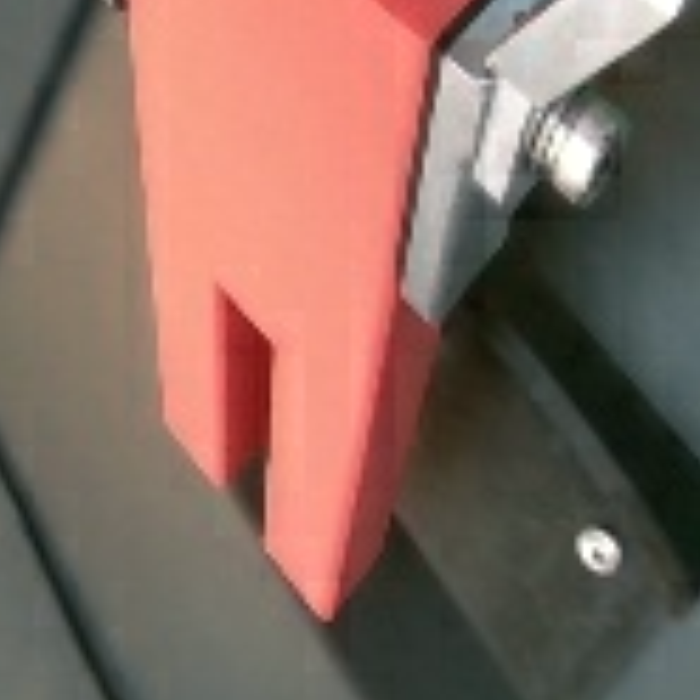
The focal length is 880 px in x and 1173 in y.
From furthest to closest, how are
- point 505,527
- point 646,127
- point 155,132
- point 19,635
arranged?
point 19,635
point 505,527
point 646,127
point 155,132

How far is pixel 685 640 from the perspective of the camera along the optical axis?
272mm

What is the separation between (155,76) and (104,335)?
0.787 ft

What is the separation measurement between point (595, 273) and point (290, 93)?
0.170 m

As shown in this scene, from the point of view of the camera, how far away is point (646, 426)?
255mm

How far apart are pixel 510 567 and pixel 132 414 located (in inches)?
6.68

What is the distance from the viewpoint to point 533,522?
0.932 ft

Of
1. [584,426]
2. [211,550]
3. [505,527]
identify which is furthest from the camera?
[211,550]

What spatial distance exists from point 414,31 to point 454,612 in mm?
212

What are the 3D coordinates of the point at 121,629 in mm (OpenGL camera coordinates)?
(-101, -92, -384)

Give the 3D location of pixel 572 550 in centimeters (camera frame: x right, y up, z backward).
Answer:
(6.6, -4.5, -27.9)

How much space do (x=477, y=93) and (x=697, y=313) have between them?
18.0 cm

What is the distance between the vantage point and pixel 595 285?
279 mm

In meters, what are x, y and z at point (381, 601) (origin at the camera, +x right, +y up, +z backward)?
(0.009, -0.061, -0.295)

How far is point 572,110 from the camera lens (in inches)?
4.17

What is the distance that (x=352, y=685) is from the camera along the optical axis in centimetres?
28.5

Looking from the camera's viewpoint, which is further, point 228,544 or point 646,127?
point 228,544

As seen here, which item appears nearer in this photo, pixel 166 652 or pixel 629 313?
pixel 629 313

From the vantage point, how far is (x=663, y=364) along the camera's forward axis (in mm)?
271

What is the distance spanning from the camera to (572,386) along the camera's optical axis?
0.771ft

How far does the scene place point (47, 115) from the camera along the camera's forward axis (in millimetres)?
393

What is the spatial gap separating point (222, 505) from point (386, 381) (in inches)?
8.03

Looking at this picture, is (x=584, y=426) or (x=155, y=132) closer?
(x=155, y=132)
